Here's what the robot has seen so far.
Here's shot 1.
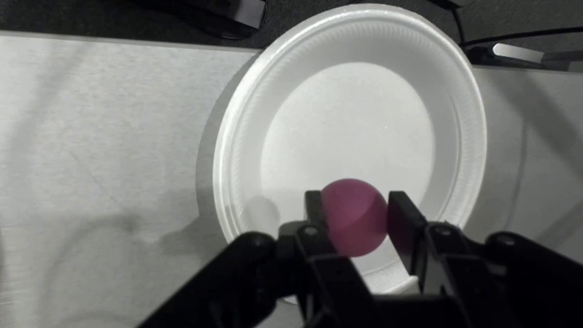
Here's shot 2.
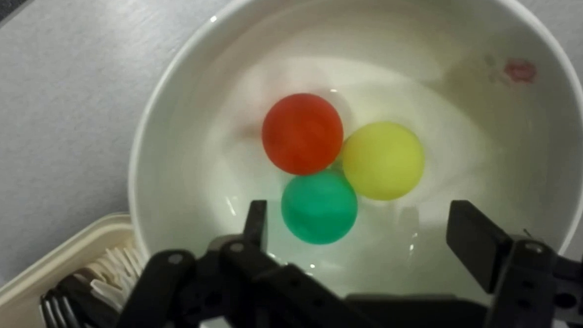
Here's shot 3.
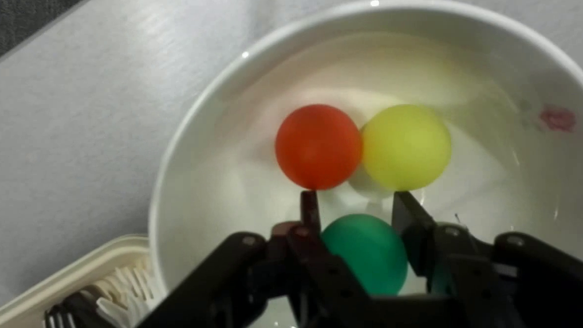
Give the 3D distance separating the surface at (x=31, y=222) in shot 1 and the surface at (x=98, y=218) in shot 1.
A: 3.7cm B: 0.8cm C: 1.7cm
A
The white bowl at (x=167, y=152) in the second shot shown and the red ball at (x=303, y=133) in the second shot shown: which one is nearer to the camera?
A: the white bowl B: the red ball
A
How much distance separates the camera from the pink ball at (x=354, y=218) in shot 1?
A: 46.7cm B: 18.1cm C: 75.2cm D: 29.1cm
B
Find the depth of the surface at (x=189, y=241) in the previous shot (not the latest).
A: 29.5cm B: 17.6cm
B
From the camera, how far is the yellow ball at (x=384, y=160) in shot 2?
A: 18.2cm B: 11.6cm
A
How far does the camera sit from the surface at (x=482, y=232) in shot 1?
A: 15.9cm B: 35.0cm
B
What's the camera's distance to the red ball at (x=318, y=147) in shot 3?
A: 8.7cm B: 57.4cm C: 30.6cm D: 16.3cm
D
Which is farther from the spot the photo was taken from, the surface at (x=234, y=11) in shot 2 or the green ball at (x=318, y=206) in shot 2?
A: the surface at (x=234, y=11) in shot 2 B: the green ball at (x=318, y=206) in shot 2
B
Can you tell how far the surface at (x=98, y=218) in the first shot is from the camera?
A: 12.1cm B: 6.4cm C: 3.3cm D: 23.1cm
D
